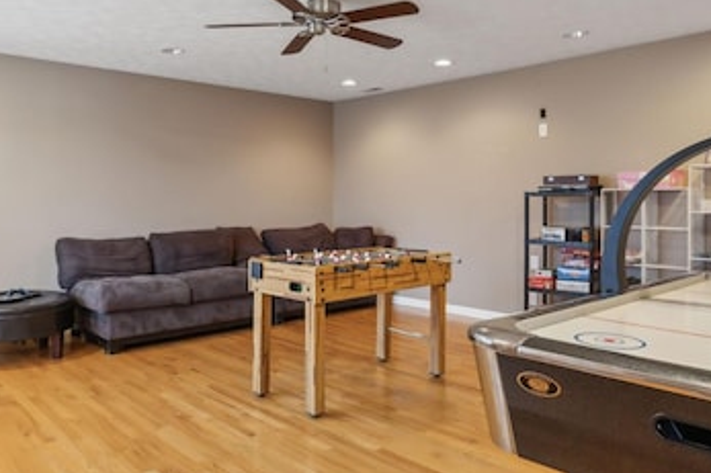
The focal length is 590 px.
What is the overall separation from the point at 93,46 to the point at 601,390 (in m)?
4.71

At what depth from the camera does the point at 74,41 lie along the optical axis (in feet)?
15.0

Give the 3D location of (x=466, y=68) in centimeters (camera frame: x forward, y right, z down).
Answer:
(580, 106, -164)

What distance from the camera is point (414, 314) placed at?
6474 mm

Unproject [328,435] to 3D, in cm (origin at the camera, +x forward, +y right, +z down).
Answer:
(310, -14, 102)

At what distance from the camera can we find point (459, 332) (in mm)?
5481

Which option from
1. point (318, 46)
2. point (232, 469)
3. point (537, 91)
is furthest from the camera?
point (537, 91)

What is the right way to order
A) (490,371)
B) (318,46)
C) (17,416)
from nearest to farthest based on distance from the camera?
(490,371)
(17,416)
(318,46)

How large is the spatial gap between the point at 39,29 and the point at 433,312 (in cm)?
350

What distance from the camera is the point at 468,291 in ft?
20.6

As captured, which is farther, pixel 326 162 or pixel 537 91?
pixel 326 162

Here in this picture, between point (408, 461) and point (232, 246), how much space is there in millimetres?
3817

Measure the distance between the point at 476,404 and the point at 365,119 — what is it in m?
4.48

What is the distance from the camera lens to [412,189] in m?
6.81

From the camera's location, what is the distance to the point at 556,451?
4.94 feet

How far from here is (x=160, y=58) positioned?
5.17 meters

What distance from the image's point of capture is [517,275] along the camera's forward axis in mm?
5863

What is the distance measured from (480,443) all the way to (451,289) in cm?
344

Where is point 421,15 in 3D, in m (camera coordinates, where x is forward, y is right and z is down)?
(4.05, 0.44, -1.52)

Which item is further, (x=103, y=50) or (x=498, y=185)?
(x=498, y=185)

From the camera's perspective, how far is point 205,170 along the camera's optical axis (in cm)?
638

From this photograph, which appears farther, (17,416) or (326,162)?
(326,162)

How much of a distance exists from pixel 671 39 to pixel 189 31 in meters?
3.79
